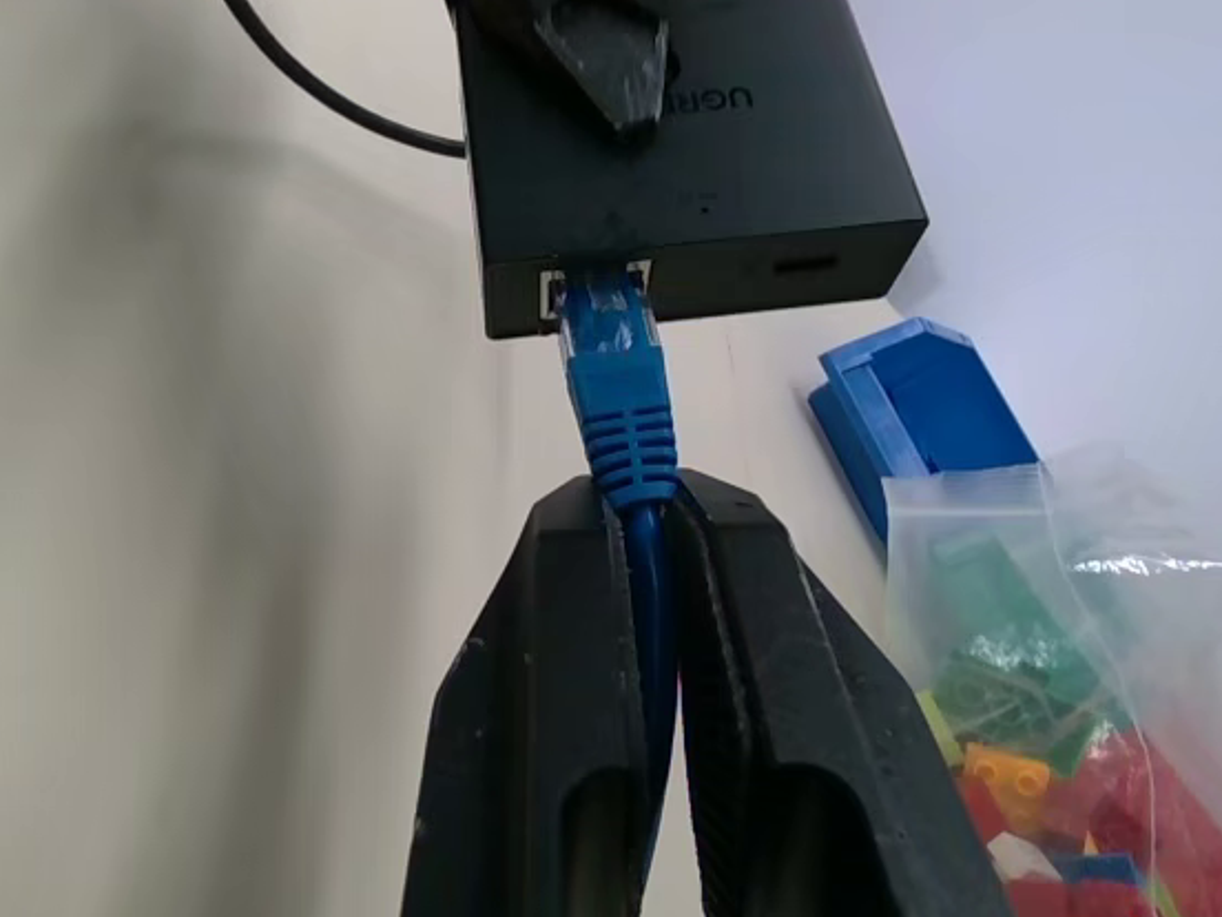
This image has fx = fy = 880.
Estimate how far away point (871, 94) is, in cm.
12.4
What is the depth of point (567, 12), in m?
0.115
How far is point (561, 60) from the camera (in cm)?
11.2
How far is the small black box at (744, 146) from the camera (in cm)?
12.3
